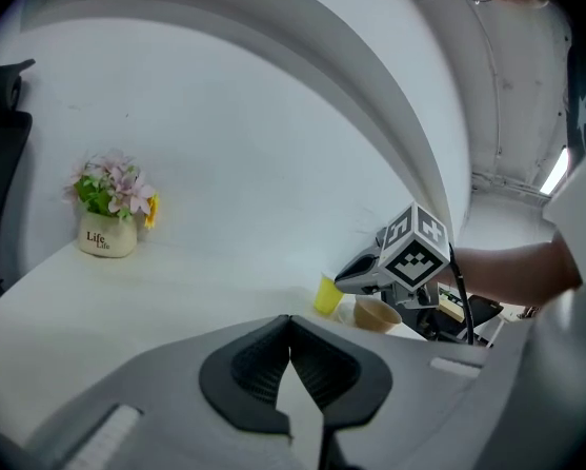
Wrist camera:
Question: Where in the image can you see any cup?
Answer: (327,296)

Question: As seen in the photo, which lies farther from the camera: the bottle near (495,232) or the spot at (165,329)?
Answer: This photo doesn't show any bottle.

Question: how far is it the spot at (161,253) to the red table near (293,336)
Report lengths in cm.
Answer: I don't see a red table.

